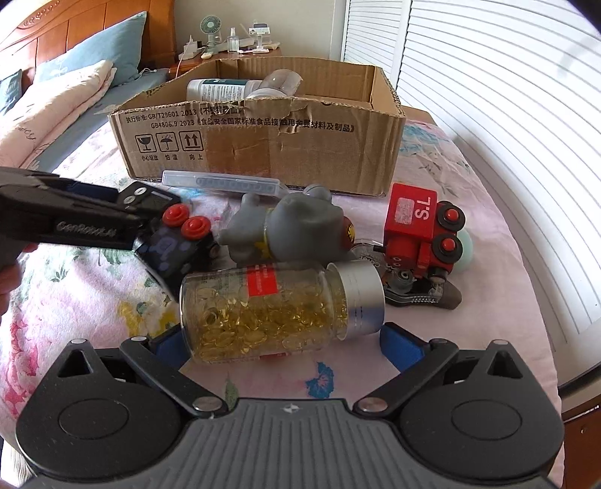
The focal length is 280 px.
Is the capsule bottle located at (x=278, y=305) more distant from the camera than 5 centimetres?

Yep.

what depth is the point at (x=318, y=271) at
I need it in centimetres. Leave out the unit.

13.2

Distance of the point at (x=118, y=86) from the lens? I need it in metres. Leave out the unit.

0.820

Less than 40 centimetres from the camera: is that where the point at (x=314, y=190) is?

Yep.

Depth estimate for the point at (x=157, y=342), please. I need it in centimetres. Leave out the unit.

9.6

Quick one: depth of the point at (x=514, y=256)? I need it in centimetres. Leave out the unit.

18.8

